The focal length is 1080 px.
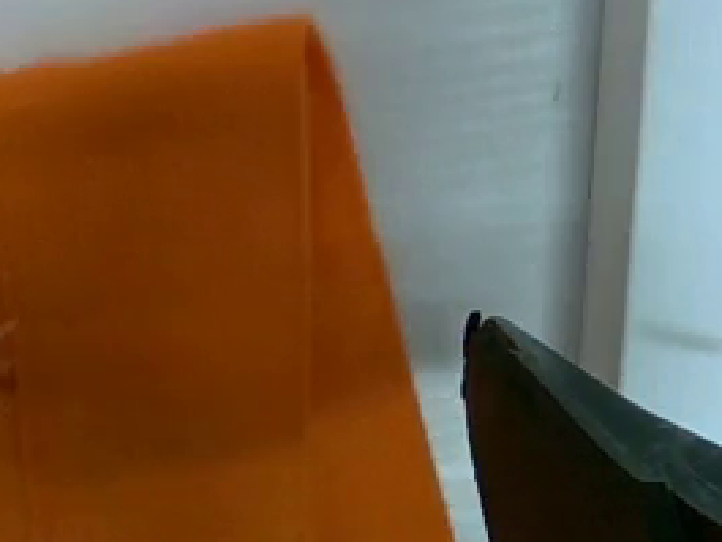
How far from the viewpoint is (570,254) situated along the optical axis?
17.0cm

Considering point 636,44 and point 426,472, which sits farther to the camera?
point 426,472

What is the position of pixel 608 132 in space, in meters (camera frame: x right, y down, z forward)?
(0.035, -0.020, 0.157)

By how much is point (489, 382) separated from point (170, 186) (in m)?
0.053

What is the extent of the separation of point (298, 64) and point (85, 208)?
1.45 inches

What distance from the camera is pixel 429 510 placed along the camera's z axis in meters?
0.179

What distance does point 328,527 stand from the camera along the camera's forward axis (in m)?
0.177

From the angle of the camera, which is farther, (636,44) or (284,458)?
(284,458)

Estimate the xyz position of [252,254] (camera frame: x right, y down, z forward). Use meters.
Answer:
(-0.016, -0.003, 0.159)

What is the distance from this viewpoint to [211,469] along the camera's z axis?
0.556 ft

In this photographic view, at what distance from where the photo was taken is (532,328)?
174 mm

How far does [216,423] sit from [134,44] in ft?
0.194

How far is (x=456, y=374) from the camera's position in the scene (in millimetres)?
176

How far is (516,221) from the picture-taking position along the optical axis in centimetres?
16.9

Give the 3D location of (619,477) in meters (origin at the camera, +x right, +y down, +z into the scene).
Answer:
(0.021, 0.017, 0.094)

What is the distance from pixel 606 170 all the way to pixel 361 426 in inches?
2.16

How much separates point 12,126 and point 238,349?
0.154 feet

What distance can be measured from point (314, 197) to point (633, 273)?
4.6cm

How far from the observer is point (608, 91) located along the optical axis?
0.511 ft

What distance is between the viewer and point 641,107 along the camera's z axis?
0.149 m
